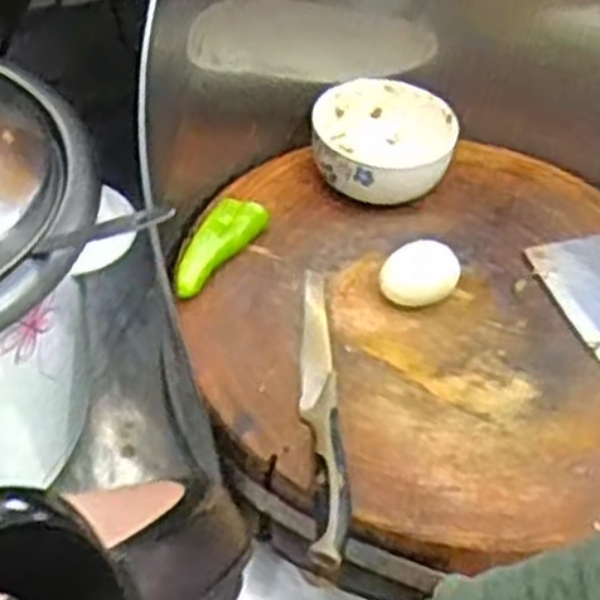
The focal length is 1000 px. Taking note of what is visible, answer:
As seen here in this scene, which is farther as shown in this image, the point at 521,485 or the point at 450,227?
the point at 450,227

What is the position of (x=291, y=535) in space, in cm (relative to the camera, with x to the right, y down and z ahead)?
(-0.6, 14.2, 62.9)

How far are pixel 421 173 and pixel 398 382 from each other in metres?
0.162

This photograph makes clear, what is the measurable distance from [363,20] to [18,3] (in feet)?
0.979

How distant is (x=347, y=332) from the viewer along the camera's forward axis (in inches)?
26.75

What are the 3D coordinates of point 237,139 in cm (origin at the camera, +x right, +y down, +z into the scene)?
(-5.2, -13.4, 82.6)

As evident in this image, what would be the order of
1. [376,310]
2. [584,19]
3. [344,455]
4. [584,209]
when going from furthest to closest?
1. [584,19]
2. [584,209]
3. [376,310]
4. [344,455]

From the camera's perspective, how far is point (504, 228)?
75.7 centimetres

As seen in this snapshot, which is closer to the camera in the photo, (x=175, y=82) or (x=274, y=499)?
(x=274, y=499)

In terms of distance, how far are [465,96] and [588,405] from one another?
0.306m

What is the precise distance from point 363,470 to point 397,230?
0.691 ft

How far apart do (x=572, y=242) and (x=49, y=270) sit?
408mm

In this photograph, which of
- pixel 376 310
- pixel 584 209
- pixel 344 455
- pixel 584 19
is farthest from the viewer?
pixel 584 19

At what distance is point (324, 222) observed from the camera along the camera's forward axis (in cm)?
74.5

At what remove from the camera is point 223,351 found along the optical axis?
653 mm

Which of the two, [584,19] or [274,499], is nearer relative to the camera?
[274,499]

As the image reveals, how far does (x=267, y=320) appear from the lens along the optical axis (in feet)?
2.234

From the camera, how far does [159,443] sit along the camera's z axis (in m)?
0.715

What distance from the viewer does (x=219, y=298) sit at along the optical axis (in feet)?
2.229

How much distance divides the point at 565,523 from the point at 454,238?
0.769 feet

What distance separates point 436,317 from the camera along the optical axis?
27.83 inches

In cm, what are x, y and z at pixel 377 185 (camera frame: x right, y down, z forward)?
(5.5, -8.3, 73.1)

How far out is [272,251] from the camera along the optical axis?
72.1cm
